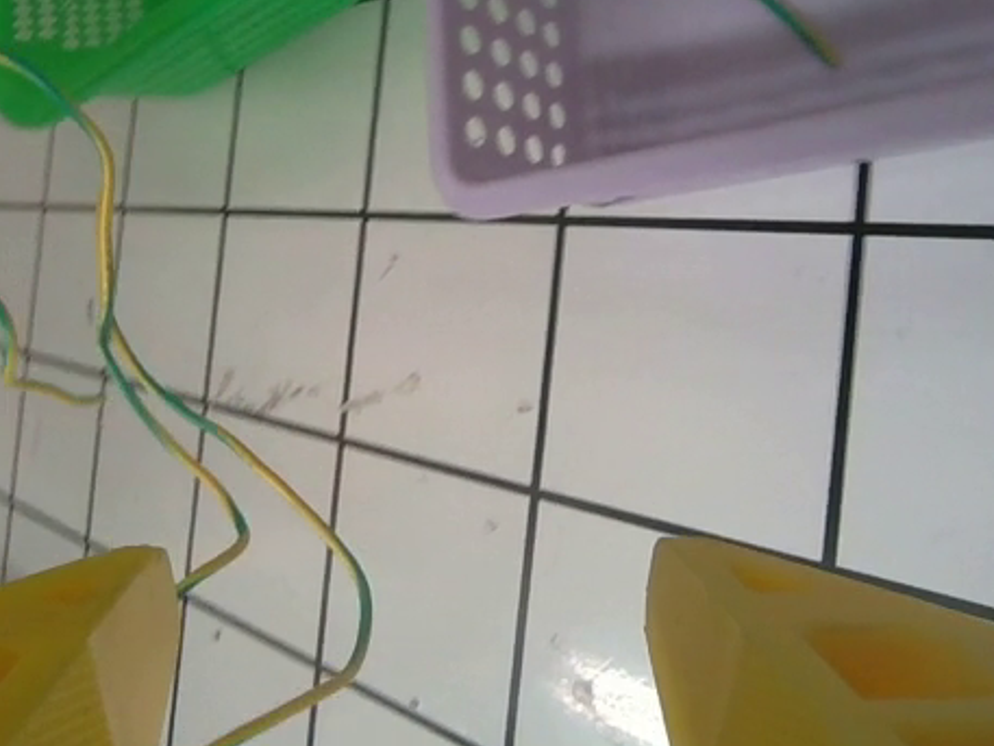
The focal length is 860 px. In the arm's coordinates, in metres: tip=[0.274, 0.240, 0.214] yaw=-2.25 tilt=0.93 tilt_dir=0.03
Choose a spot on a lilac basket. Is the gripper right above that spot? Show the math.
Lilac basket: pixel (523, 66)
Going straight down, the gripper lands at: (877, 483)
Offset right in the picture: about -0.083 m
Offset up in the picture: about 0.138 m
Picture right, in the arm's axes = (cos(yaw), sin(yaw)) = (cos(-2.25), sin(-2.25)) = (-0.628, -0.778)
Picture up, in the arm's axes = (-sin(yaw), cos(yaw)) = (0.778, -0.628)
Move = offset right * picture right + offset up * picture up = -0.083 * (-0.628, -0.778) + 0.138 * (0.778, -0.628) = (0.159, -0.022) m
New position = tip + move = (0.274, 0.240) + (0.159, -0.022) = (0.433, 0.218) m
Distance to move = sqrt(0.159^2 + (-0.022)^2) = 0.161 m
Lined up (within 0.02 m)? 0.161 >= 0.02, so no
